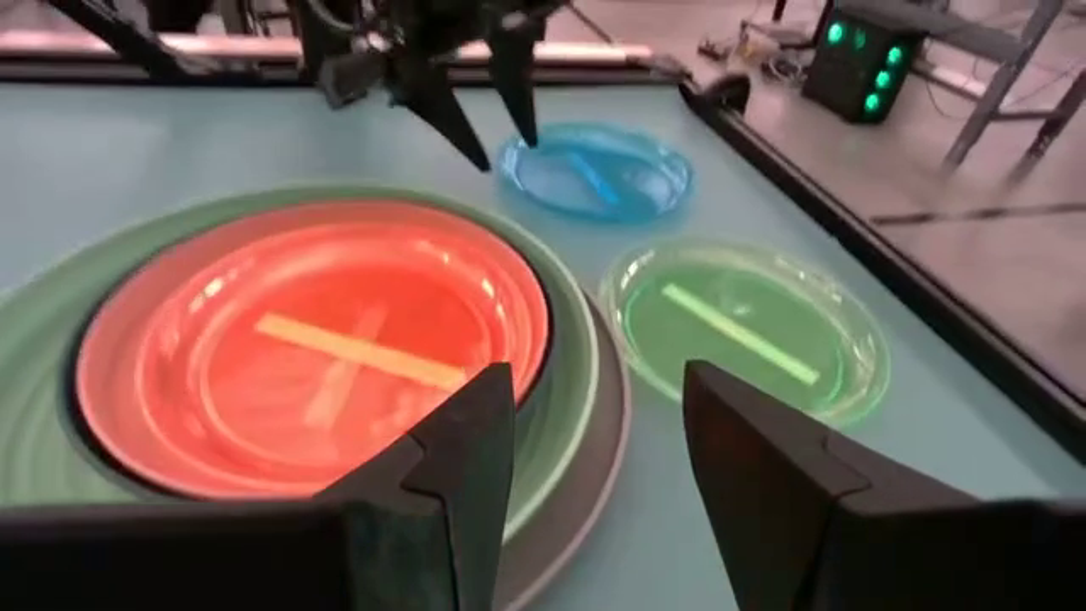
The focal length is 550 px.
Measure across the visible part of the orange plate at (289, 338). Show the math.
Real size ≈ 18.2 cm
Opposite edges: (96, 436), (512, 249)
Size in the image = √((512 - 96)² + (436 - 249)²) = 456 px
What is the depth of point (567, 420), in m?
0.202
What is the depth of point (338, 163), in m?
0.411
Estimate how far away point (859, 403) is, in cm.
27.3
